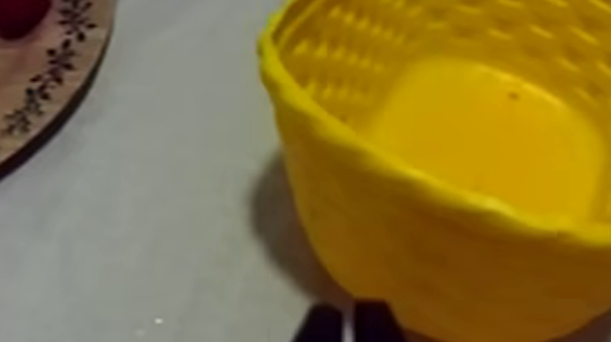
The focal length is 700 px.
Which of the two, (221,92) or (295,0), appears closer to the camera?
(295,0)

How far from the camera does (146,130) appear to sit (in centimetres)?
36.0

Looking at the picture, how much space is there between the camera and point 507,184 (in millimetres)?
352

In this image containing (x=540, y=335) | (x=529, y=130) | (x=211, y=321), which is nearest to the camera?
(x=540, y=335)

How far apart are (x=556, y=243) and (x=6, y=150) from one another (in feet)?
0.856

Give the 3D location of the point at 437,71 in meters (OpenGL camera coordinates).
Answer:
(0.077, 0.059, -0.402)

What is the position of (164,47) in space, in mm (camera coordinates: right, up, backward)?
(-84, 73, -406)

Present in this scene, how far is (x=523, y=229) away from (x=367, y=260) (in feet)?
0.220

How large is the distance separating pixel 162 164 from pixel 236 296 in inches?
3.36

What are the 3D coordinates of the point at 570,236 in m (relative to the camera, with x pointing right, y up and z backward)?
(0.078, -0.020, -0.195)

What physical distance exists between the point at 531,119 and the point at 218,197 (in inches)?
7.23

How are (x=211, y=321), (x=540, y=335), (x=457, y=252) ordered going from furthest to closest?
(x=211, y=321)
(x=540, y=335)
(x=457, y=252)

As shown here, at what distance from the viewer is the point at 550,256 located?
203mm

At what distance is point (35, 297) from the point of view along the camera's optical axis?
28.7cm

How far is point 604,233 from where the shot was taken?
0.646ft

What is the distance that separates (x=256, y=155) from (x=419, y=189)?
0.528 ft

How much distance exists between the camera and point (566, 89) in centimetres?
39.1

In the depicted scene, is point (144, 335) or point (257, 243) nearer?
point (144, 335)

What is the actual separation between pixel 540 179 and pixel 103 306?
0.750 ft

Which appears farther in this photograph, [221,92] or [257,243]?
[221,92]

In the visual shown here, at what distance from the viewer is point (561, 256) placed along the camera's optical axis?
20.2 centimetres

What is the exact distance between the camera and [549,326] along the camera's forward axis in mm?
246

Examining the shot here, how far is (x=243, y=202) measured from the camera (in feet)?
1.094
